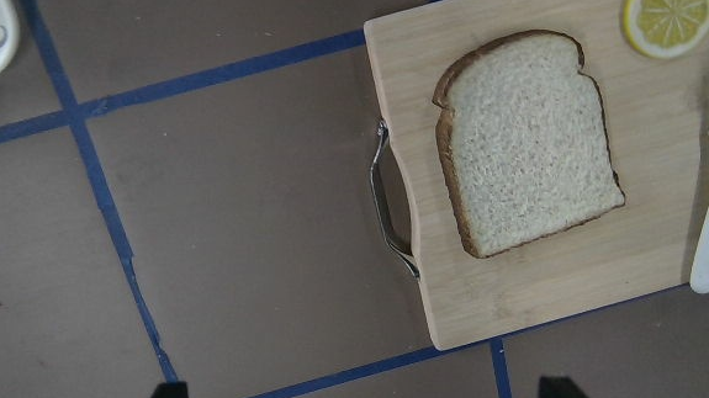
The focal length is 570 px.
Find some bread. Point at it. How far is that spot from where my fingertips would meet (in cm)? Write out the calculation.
Where the fingertips would meet: pixel (360, 395), depth ≈ 16.0 cm
Bread: pixel (520, 136), depth ≈ 36.3 cm
Ahead = object depth − fingertip depth = 36.3 − 16.0 = 20.3 cm
Right of the fingertips ≈ 11.6 cm
Down from the fingertips ≈ -8.9 cm
Straight-line distance = √(ahead² + right² + down²) = √(20.3² + 11.6² + (-8.9)²) = 25.0 cm
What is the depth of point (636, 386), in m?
0.458
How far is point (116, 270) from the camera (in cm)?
38.9
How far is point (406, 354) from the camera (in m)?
0.430
